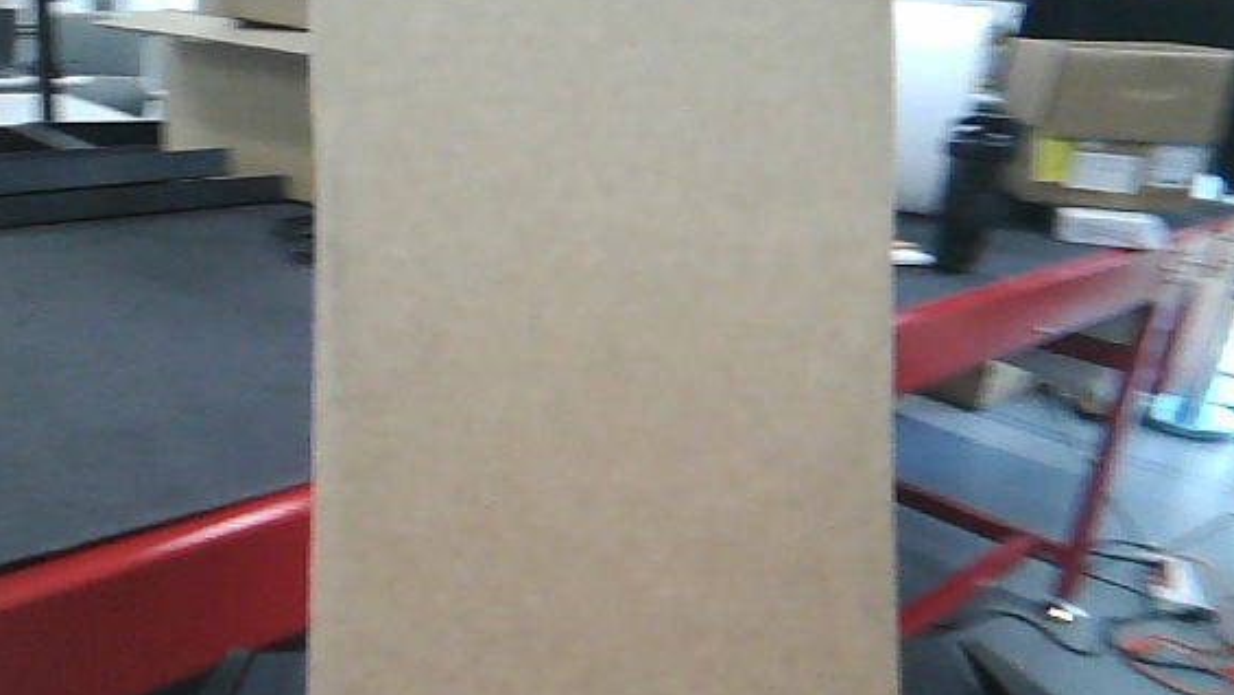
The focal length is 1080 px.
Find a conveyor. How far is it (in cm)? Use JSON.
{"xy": [90, 394], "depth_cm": 93.7}
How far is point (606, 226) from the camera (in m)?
0.088
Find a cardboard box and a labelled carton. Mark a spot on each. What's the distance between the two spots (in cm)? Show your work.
Cardboard box: at (608, 460), depth ≈ 8.8 cm
Labelled carton: at (1121, 92), depth ≈ 155.7 cm
Gap across the image ≈ 89.5 cm
Depth gap = 155.7 - 8.8 = 146.9 cm
Total distance = sqrt(gap across the image^2 + depth gap^2) = sqrt(89.5^2 + 146.9^2) = 172.0 cm
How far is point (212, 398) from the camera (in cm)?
92.6
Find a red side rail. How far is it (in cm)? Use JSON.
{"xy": [90, 615], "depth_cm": 66.3}
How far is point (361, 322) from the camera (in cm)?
8.8
